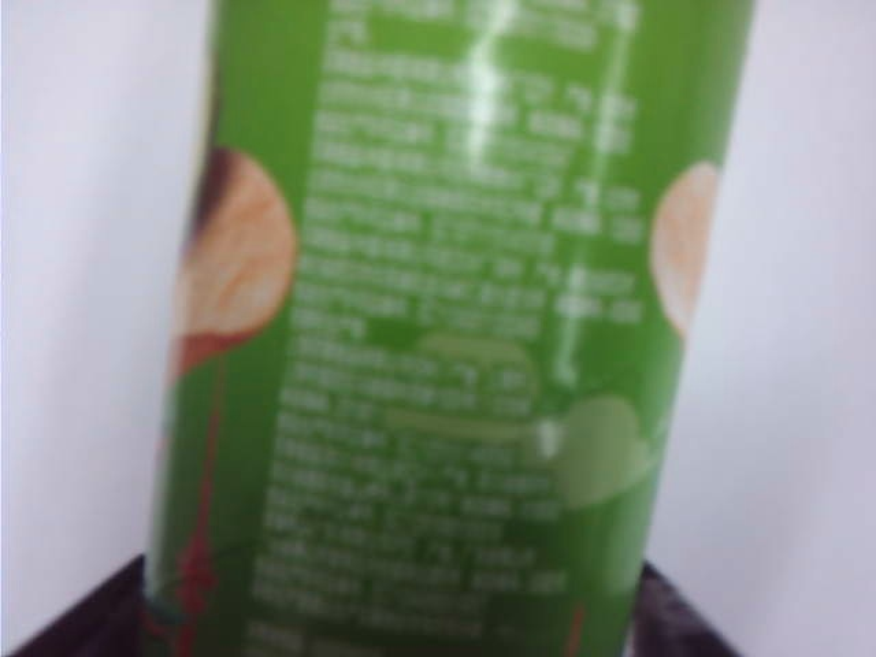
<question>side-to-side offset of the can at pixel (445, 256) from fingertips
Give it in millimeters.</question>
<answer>right: 9 millimetres</answer>
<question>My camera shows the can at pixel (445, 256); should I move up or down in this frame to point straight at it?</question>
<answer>up</answer>
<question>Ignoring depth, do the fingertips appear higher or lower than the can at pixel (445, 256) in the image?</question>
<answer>lower</answer>
